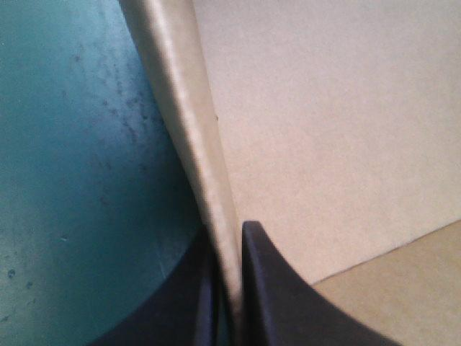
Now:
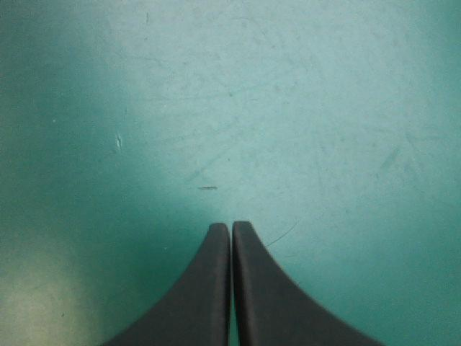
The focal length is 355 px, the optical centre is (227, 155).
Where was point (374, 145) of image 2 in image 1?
out of view
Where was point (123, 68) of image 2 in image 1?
out of view
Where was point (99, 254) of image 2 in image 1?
out of view
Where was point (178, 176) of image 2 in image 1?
out of view
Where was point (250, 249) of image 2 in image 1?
on the gripper
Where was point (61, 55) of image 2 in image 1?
out of view
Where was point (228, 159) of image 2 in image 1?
out of view
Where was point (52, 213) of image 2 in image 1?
out of view
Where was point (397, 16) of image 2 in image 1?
out of view
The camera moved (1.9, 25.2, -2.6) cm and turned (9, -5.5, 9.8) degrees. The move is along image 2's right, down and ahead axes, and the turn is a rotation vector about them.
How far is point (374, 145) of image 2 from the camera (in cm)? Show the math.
Same point in image 1: out of view, so can't triangulate
Estimated depth ≈ 19.6 cm
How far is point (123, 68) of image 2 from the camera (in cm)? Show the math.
Same point in image 1: out of view, so can't triangulate
Estimated depth ≈ 18.7 cm
